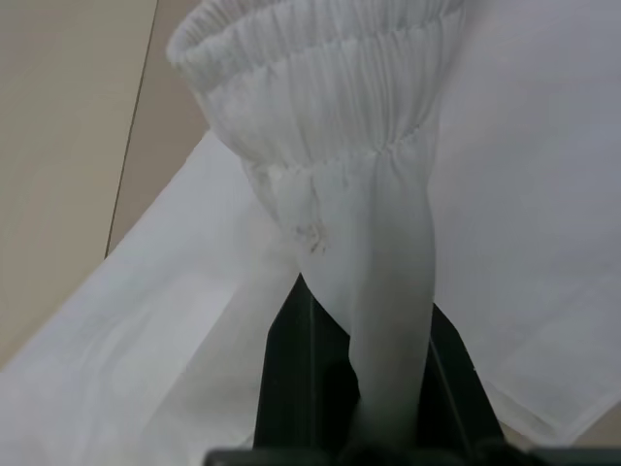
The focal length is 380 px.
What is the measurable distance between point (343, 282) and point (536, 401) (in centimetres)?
13.0

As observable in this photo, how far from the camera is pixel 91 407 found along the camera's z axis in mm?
198

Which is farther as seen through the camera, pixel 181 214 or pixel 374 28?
pixel 181 214

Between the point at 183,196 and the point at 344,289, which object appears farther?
the point at 183,196

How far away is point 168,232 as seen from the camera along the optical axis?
21.0 centimetres

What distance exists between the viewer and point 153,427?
0.597 ft

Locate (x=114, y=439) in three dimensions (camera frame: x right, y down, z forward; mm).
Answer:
(-99, 102, 188)

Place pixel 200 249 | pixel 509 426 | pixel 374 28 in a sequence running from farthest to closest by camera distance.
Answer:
pixel 200 249 → pixel 509 426 → pixel 374 28

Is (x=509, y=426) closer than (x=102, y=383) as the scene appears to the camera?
Yes

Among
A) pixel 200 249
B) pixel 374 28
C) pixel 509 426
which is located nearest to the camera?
pixel 374 28

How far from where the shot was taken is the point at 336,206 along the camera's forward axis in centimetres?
5.9

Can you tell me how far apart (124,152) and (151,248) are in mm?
82

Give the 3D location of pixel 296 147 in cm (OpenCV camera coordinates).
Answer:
(-0.3, -1.4, 6.3)

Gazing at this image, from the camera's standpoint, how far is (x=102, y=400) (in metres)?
0.197

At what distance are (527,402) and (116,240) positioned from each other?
0.224 metres

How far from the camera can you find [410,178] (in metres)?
0.058

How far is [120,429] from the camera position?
18.8 centimetres

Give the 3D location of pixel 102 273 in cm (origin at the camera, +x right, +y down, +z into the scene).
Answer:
(-12.4, 2.3, 22.3)

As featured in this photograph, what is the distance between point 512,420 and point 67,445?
0.707ft

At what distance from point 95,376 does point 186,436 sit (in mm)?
67

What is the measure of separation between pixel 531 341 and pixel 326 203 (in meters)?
0.133

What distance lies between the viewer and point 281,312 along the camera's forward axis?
6.3cm

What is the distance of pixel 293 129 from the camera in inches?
2.42
